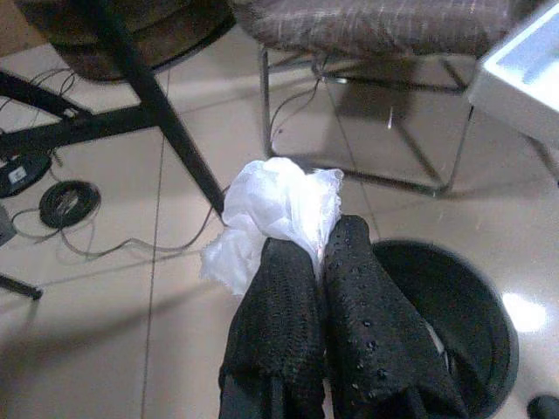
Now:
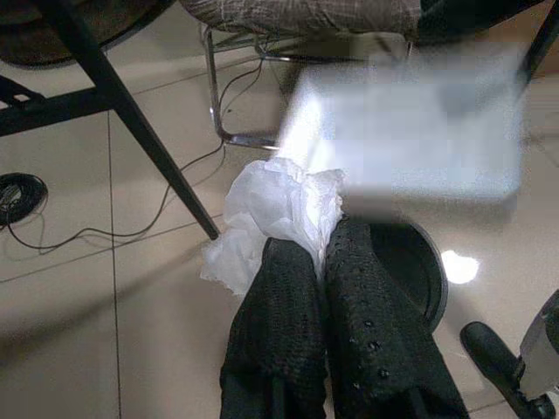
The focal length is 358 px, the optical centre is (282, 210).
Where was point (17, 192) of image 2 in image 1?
[75, 198]
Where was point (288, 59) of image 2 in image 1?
[345, 81]
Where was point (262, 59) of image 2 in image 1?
[318, 80]
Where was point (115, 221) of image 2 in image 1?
[158, 234]
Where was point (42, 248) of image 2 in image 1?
[89, 254]
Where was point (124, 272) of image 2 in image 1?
[161, 286]
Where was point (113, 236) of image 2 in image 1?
[155, 249]
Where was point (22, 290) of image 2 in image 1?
[67, 293]
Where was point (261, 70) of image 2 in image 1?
[316, 91]
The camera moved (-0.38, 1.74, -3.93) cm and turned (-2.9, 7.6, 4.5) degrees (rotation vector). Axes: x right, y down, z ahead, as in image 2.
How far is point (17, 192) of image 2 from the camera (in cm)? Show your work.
Same point in image 1: (75, 198)
Lens distortion: small
Without the rotation = (75, 198) rotated by (2.9, -7.6, -4.5) degrees = (4, 198)
Disparity in x = 4 - 17 = -13 px
Pixels from centre = 4 - 282 = -278 px
Depth = (focal length * move right - pixels from centre * move ahead) / disparity = (358 * (-0.38) - (-278) * (-3.93)) / (-13) = (-136.04 - 1092.54) / (-13) = -1228.58 / (-13) = 94.5 cm
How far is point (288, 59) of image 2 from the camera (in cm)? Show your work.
Same point in image 1: (345, 81)
Lens distortion: small
Without the rotation = (345, 81) rotated by (2.9, -7.6, -4.5) degrees = (287, 59)
Disparity in x = 287 - 288 = -1 px, too small to triangulate
Estimated depth ~ 108.6 cm
